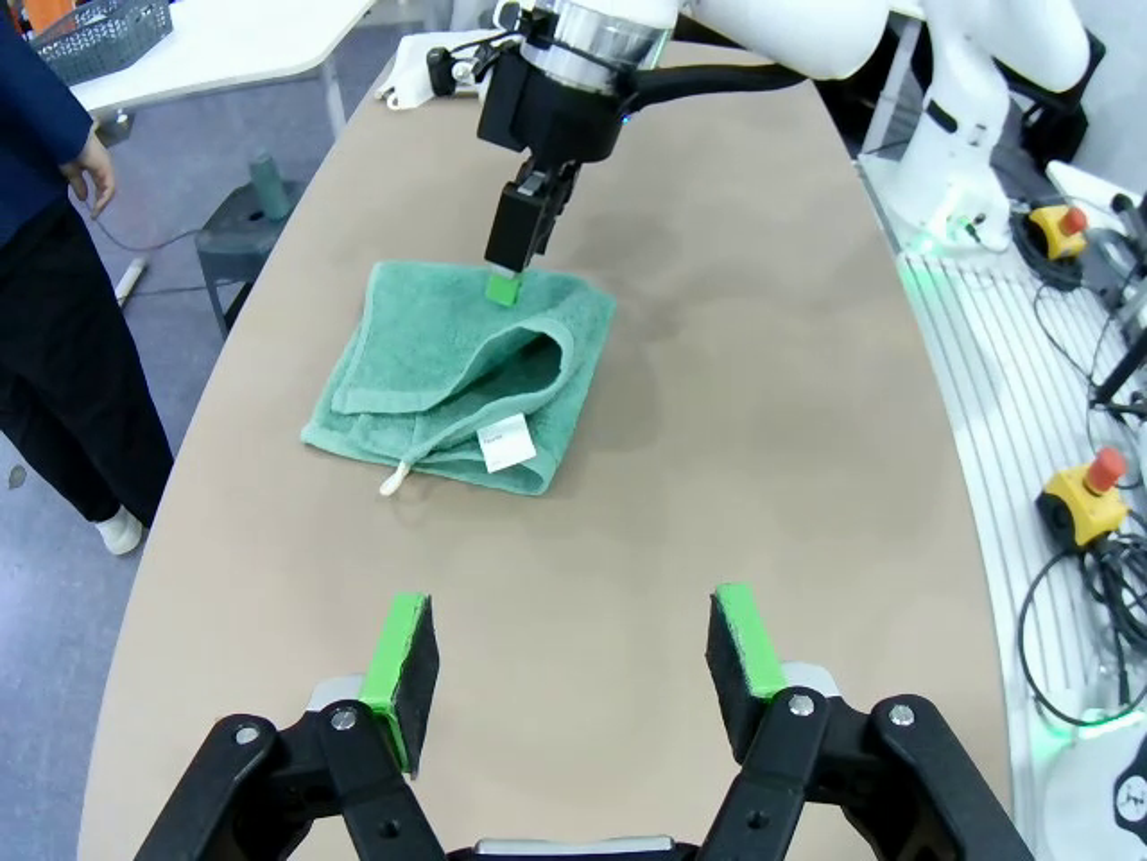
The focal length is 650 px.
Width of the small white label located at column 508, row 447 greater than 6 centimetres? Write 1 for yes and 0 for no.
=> 0
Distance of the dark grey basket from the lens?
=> 81.1 centimetres.
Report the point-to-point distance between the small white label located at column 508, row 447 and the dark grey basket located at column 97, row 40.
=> 120.7 centimetres.
